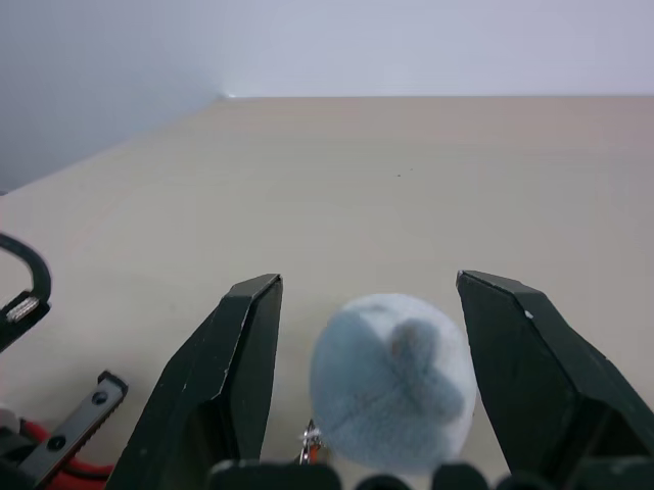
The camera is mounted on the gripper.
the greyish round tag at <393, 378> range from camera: 10.7 cm.
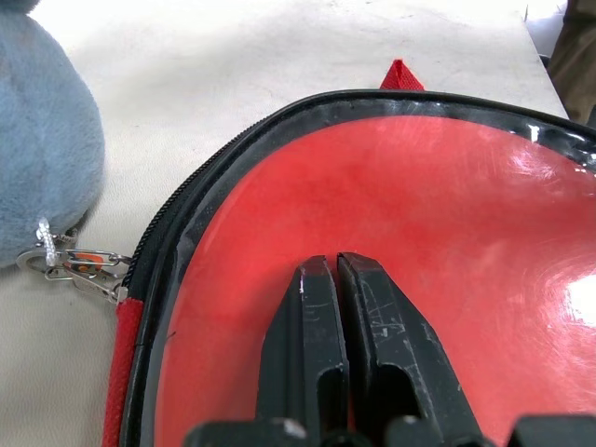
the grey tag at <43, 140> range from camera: 9.8 cm.
